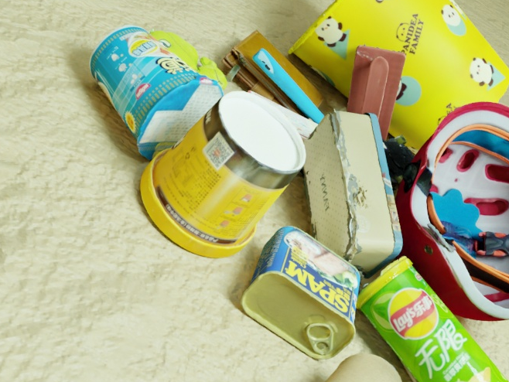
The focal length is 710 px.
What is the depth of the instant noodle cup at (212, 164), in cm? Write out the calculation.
Edges: (275, 108), (170, 240)
Physical size ~ 15.3 cm
Size in the image = sqrt((275 - 170)**2 + (240 - 108)**2) = 169 px
Depth = focal length * physical size / size in the image = 710 * 15.3 / 169 = 64.3 cm
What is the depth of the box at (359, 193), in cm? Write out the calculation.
Edges: (334, 110), (367, 276)
Physical size ~ 17.8 cm
Size in the image = sqrt((367 - 334)**2 + (276 - 110)**2) = 169 px
Depth = focal length * physical size / size in the image = 710 * 17.8 / 169 = 74.8 cm
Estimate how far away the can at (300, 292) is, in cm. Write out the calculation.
Edges: (256, 265), (354, 331)
Physical size ~ 10.8 cm
Size in the image = sqrt((354 - 256)**2 + (331 - 265)**2) = 118 px
Depth = focal length * physical size / size in the image = 710 * 10.8 / 118 = 65.0 cm
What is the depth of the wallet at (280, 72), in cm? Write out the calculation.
Edges: (236, 44), (318, 122)
Physical size ~ 14.4 cm
Size in the image = sqrt((318 - 236)**2 + (122 - 44)**2) = 113 px
Depth = focal length * physical size / size in the image = 710 * 14.4 / 113 = 90.5 cm
